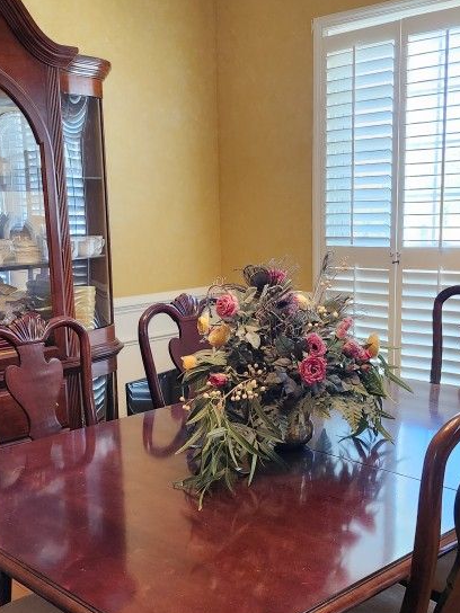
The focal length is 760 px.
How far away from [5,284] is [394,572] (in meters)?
2.01

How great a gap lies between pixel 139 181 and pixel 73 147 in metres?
0.66

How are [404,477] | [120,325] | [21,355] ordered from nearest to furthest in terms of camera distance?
[404,477] < [21,355] < [120,325]

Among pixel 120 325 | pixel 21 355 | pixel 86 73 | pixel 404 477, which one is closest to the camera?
pixel 404 477

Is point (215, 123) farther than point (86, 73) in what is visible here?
Yes

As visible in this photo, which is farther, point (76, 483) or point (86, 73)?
point (86, 73)

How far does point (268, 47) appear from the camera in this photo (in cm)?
378

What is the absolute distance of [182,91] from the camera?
3879 millimetres

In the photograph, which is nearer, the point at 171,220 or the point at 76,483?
the point at 76,483

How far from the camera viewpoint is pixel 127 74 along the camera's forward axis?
11.9ft

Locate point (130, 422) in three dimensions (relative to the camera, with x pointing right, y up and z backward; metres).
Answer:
(-0.30, -0.35, -2.27)

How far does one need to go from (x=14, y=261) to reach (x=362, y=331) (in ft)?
5.21

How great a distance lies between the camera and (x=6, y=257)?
2859mm

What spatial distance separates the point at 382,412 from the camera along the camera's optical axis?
186 cm

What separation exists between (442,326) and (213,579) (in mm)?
2084

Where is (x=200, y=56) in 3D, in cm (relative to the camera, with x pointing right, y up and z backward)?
(-15, 126, -395)

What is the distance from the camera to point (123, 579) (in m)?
1.28

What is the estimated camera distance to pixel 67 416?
117 inches

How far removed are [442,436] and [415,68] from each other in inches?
93.7

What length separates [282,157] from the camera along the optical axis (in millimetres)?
3787

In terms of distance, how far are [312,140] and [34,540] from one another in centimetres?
263

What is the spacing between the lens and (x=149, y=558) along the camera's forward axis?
1361 mm

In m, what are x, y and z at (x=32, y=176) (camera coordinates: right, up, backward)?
(-0.76, 0.49, -2.91)
